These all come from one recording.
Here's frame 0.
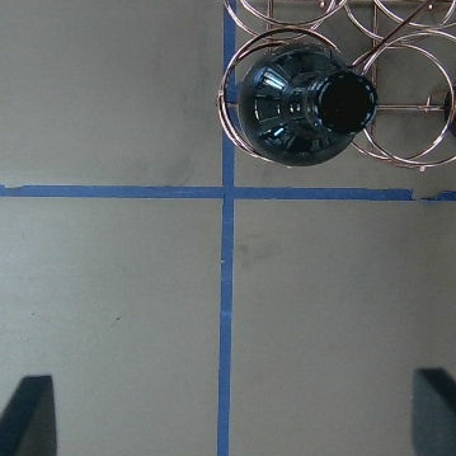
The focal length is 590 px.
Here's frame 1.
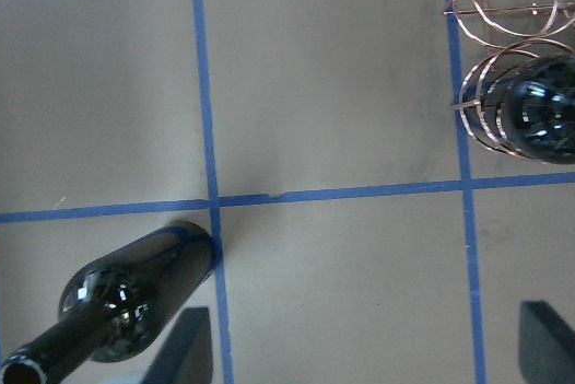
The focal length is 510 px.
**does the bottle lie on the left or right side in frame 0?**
Right.

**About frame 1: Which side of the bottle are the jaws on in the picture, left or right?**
Right.

